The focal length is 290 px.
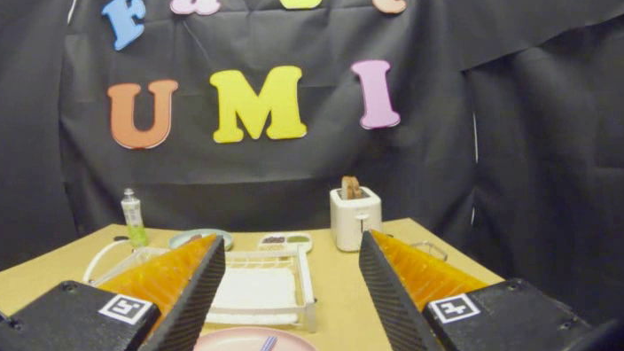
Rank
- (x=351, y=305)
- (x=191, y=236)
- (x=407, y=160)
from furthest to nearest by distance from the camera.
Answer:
1. (x=407, y=160)
2. (x=191, y=236)
3. (x=351, y=305)

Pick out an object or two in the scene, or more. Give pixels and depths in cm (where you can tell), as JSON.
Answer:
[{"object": "tan table", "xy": [344, 322], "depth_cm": 43.1}, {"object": "bluish dish", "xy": [183, 239]}, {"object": "white toaster", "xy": [355, 215], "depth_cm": 74.7}, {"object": "white dish rack", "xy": [288, 273], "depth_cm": 63.5}, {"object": "small bottle", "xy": [133, 218], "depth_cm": 74.0}]

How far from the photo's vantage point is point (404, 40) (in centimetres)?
102.7

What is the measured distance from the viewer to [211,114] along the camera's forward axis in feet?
3.304

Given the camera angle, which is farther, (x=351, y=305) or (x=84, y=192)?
(x=84, y=192)

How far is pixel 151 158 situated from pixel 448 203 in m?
1.241

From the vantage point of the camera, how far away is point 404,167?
112.4 centimetres

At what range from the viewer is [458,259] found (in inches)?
23.16

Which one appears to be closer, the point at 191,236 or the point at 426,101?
the point at 191,236

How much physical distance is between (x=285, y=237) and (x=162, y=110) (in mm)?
712

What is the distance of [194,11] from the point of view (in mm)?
922

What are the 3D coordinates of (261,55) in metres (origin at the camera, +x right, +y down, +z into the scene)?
(-0.195, -0.525, 0.996)

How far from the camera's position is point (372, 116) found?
1.073 m

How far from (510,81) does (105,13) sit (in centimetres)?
176.7

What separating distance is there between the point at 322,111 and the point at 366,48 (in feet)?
1.187

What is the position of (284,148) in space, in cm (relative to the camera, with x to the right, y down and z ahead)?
(-10.0, -11.4, 105.6)

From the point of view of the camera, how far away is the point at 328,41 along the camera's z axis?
1024 mm

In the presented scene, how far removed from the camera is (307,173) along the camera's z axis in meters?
1.069
